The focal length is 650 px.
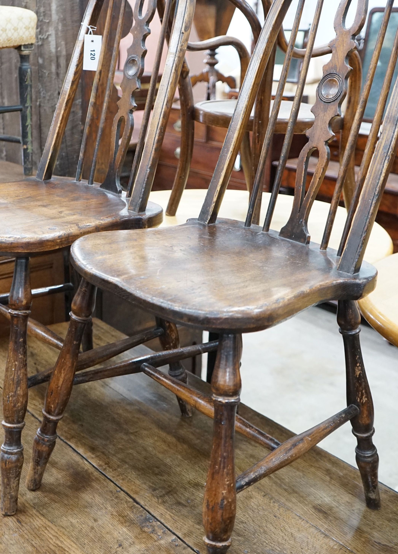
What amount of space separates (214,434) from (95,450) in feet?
1.84

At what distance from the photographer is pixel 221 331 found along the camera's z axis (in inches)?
31.4

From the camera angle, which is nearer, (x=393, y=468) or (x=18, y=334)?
(x=18, y=334)

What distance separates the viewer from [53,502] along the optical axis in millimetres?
1171

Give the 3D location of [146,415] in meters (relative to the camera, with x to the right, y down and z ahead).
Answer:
(-0.12, 0.32, 1.48)

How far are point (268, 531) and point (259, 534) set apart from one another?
0.06 feet

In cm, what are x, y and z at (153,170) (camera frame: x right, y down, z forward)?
(-9, -20, 122)

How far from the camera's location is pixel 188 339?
238 cm

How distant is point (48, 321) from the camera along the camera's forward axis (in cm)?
195

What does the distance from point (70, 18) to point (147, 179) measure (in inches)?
36.0

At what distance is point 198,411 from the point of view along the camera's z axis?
1471mm

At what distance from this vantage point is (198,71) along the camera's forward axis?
4657 millimetres

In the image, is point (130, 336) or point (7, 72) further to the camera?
point (7, 72)

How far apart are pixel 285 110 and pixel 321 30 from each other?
125 inches

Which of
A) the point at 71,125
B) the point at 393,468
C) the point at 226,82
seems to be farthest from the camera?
the point at 226,82

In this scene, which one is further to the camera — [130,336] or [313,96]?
[313,96]

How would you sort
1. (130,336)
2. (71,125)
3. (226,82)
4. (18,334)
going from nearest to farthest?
(18,334)
(130,336)
(71,125)
(226,82)

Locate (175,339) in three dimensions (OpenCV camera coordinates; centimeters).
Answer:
(-5, 14, 143)

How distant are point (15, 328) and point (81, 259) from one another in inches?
9.7

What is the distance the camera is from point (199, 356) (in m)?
2.35

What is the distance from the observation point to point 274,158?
11.9 ft

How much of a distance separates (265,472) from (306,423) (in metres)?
1.73

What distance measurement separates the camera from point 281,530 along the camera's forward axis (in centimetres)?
114
